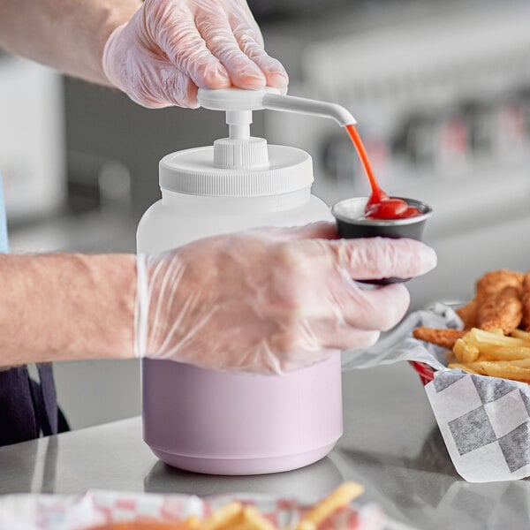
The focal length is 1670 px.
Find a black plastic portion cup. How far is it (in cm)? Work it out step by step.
Pixel: (378, 226)
Edge pixels: (335, 218), (422, 231)
Apparent size = √((422 - 335)² + (231 - 218)²) = 88 px
Real size ≈ 6.3 cm
Depth = focal length × real size / apparent size = 1670 × 6.3 / 88 = 119.6 cm
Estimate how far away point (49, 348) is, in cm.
118.2
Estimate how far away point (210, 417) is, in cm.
124.6
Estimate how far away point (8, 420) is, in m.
1.418
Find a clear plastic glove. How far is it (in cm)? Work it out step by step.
Pixel: (270, 297)
Edge pixels: (135, 315), (435, 265)
Apparent size = √((435 - 135)² + (315 - 265)²) = 304 px
Real size ≈ 21.3 cm
Depth = focal length × real size / apparent size = 1670 × 21.3 / 304 = 117.0 cm
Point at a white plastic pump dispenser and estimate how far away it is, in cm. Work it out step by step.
Pixel: (219, 208)
Edge pixels: (238, 91), (238, 473)
Apparent size = 473 - 91 = 382 px
Real size ≈ 28.6 cm
Depth = focal length × real size / apparent size = 1670 × 28.6 / 382 = 125.0 cm
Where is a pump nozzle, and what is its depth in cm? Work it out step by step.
Pixel: (269, 102)
Edge pixels: (199, 102), (351, 114)
Apparent size = √((351 - 199)² + (114 - 102)²) = 152 px
Real size ≈ 11.5 cm
Depth = focal length × real size / apparent size = 1670 × 11.5 / 152 = 126.3 cm
